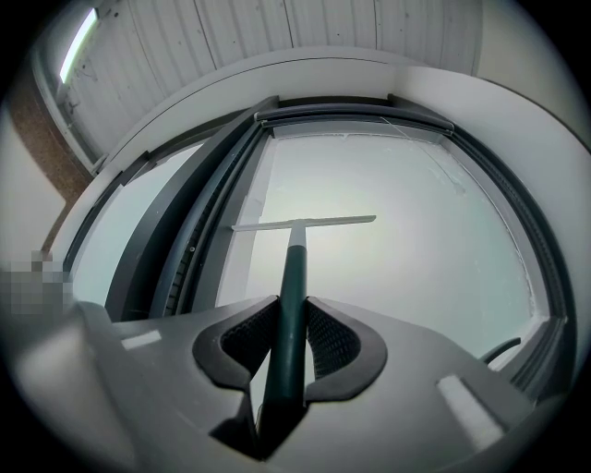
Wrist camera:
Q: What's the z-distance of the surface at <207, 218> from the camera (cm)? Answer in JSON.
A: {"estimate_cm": 18.1}
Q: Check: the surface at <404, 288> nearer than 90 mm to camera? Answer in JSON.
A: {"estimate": false}
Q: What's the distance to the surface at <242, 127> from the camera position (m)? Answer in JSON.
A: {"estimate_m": 0.327}
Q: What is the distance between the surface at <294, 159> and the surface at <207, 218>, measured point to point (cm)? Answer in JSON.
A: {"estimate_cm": 28.7}
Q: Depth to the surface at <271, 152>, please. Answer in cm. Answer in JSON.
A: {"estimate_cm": 39.9}
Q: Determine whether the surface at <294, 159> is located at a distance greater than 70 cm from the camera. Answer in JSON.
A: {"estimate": false}
